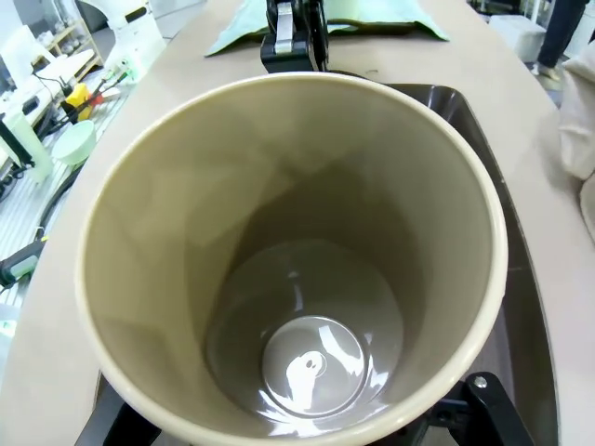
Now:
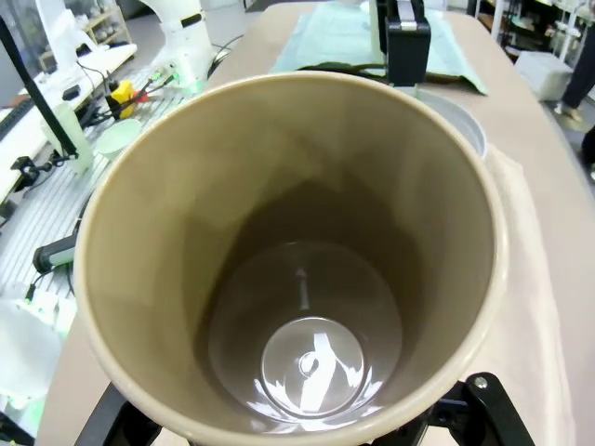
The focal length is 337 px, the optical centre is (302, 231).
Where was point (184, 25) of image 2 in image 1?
[129, 20]
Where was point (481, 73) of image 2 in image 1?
[439, 22]
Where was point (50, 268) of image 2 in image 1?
[14, 281]
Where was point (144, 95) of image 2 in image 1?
[99, 95]
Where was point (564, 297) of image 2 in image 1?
[564, 244]
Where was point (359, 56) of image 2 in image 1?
hidden
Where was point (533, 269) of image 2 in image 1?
[520, 214]
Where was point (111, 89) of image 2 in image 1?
[65, 94]
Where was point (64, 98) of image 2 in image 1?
[24, 110]
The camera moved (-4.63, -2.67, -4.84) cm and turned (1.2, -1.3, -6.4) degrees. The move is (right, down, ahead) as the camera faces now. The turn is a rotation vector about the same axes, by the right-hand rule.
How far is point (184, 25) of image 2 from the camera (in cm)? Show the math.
Match in image 1: (129, 20)
Lens distortion: too large to triangulate
Depth by eye: about 68.9 cm
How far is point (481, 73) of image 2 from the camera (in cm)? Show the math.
Match in image 1: (439, 22)
Lens distortion: too large to triangulate
Depth by eye: about 50.4 cm
